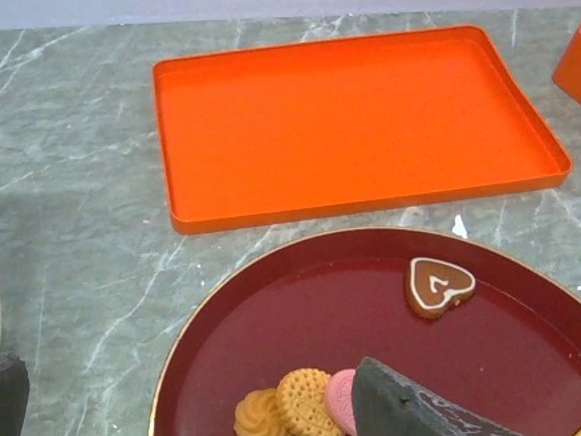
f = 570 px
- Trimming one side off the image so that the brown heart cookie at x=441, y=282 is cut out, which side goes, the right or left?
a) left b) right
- b)
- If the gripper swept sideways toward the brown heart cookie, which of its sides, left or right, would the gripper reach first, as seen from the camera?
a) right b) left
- b)
